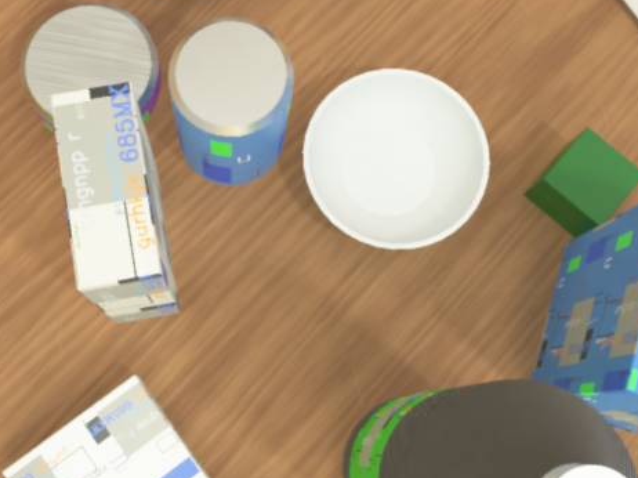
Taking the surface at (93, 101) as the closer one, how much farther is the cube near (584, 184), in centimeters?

14.2

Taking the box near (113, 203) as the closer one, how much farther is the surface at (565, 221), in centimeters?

17.8

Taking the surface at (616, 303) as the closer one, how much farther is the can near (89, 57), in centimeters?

9.1

